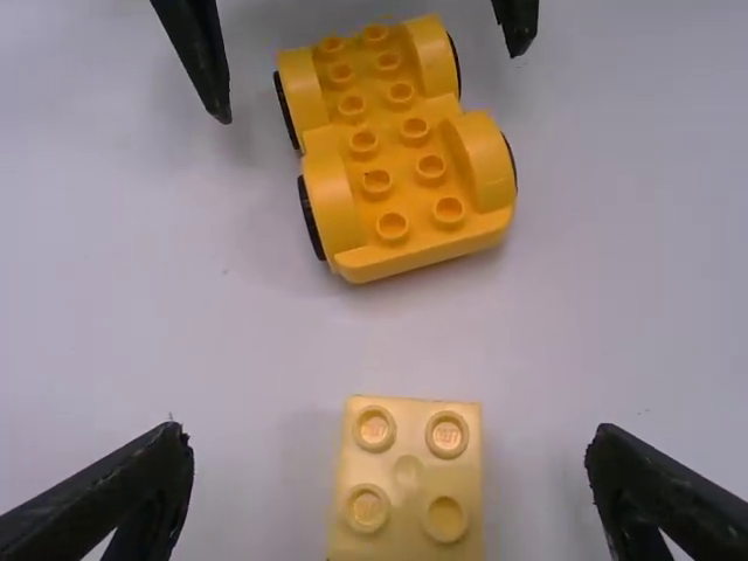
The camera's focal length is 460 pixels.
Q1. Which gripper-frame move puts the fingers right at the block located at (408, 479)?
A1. Right by 0.005 m, down by 0.006 m, back by 0.002 m.

